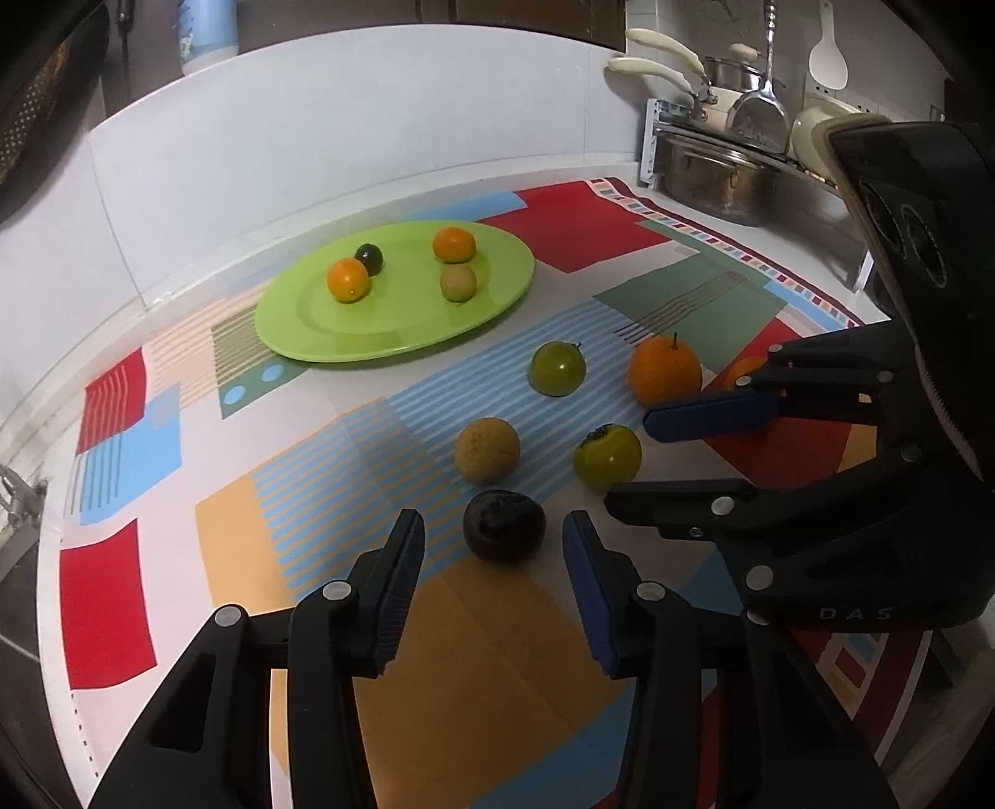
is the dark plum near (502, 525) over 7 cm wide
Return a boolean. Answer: False
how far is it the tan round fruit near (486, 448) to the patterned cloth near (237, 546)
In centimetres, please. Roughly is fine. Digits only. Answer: 13
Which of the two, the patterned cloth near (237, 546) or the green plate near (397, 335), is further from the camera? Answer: green plate
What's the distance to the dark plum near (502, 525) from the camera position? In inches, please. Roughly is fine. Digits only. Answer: 5
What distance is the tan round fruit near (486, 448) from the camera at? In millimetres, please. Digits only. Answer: 153
